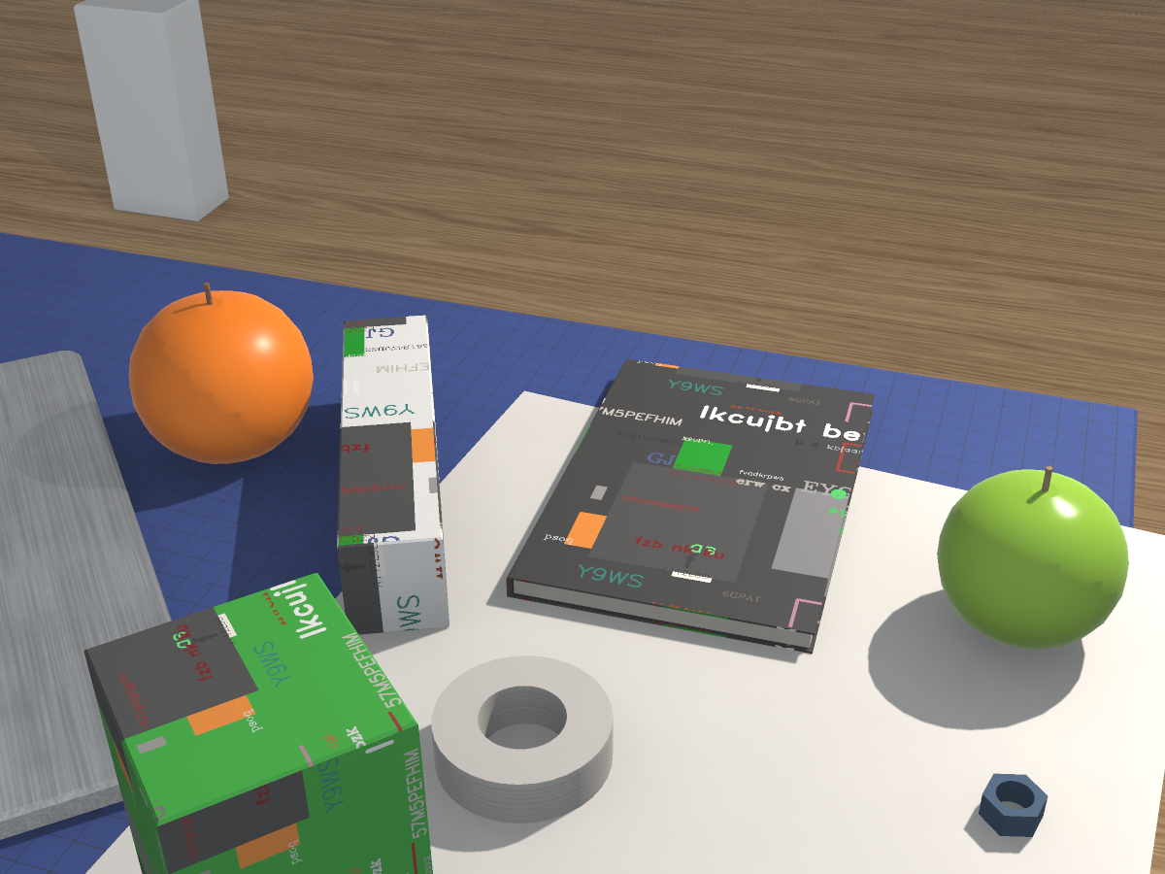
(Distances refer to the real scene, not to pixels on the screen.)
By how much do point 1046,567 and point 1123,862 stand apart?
0.107 m

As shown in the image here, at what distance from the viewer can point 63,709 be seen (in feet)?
1.748

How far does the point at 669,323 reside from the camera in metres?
2.471

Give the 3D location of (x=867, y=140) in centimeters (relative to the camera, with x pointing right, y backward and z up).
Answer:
(62.1, -315.7, 64.6)

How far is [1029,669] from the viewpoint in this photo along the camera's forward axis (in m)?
0.563

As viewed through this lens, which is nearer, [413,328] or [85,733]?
[85,733]

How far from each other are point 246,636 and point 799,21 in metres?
3.708

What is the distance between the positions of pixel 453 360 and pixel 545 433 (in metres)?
0.089

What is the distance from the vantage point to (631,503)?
0.640 meters

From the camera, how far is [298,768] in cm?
36.4

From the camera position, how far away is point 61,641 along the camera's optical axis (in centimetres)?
56.4

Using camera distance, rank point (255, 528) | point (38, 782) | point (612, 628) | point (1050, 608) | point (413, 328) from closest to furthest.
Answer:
point (38, 782)
point (1050, 608)
point (612, 628)
point (255, 528)
point (413, 328)

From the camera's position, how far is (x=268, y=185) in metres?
2.980

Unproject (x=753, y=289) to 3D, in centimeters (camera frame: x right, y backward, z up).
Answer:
(30.4, -257.3, 26.1)

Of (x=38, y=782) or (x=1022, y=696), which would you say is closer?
(x=38, y=782)

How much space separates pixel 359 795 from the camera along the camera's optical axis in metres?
0.379

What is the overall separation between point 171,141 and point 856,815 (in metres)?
2.508
